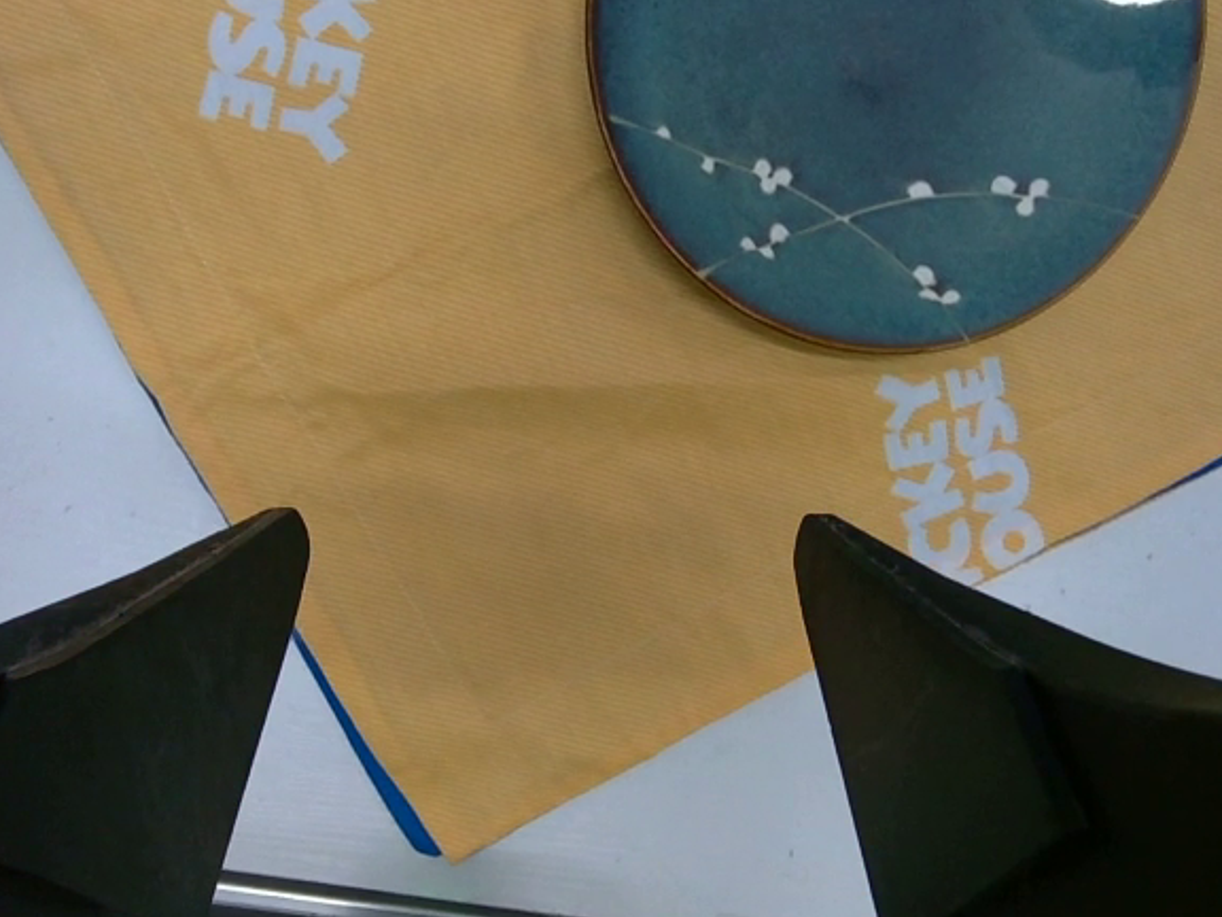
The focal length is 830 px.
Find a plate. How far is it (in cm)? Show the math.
Position in the image: (900, 102)
Edges: (605, 129), (1182, 129)
Size in pixels = 1182 - 605 = 577 px
True size ≈ 20.4 cm
Distance from the camera = focal length × true size / size in pixels = 830 × 20.4 / 577 = 29.3 cm
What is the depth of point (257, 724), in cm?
13.0
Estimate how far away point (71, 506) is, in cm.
30.5
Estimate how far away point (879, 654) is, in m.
0.109
